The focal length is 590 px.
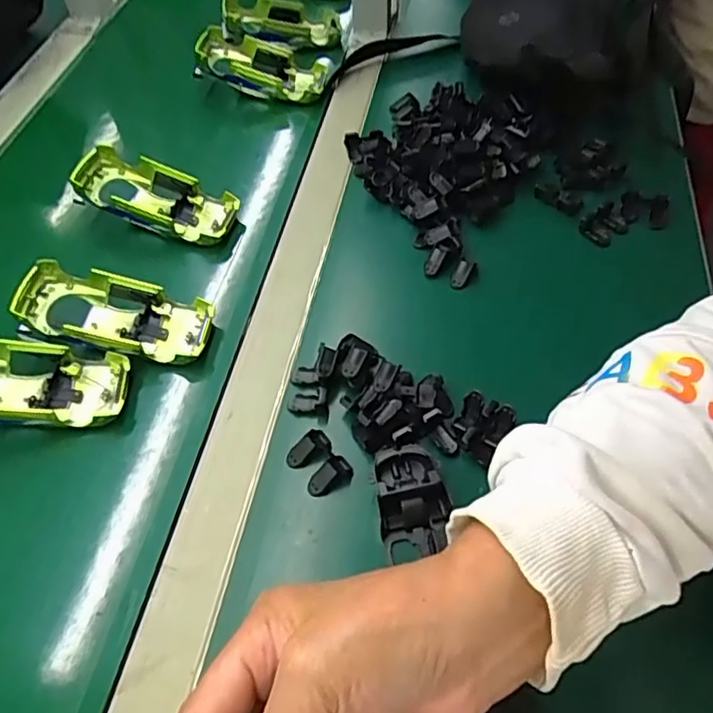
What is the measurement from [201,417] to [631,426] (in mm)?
275

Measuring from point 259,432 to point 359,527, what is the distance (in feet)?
0.303

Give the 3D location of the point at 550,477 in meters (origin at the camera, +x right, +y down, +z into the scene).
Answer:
(0.080, 0.050, 0.242)

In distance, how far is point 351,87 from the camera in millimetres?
635

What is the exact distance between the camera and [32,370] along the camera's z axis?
42.5cm

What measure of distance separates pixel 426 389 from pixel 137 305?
0.232 m

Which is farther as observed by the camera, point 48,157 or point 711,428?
point 48,157

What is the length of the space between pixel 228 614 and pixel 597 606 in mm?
200

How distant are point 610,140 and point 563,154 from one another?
0.045 metres

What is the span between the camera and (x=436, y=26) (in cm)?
85.8

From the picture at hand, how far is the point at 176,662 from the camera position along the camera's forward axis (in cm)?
31.6

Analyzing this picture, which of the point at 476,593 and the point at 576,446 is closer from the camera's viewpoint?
the point at 476,593

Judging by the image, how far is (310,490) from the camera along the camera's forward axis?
0.367 meters

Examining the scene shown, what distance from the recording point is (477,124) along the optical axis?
0.535m

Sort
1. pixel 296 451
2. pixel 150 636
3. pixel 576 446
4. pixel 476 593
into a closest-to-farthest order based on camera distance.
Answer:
pixel 476 593, pixel 576 446, pixel 150 636, pixel 296 451

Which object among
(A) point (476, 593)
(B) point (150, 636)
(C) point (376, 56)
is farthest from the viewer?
(C) point (376, 56)

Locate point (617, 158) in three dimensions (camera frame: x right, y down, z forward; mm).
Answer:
(231, -176, 520)

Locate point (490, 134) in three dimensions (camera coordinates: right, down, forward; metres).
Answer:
(0.115, -0.191, 0.507)

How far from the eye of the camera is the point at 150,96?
88.8 centimetres

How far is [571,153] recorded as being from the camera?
21.08 inches

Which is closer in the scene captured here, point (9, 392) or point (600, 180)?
point (9, 392)

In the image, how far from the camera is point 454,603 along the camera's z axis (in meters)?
0.207

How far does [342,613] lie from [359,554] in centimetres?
14.3
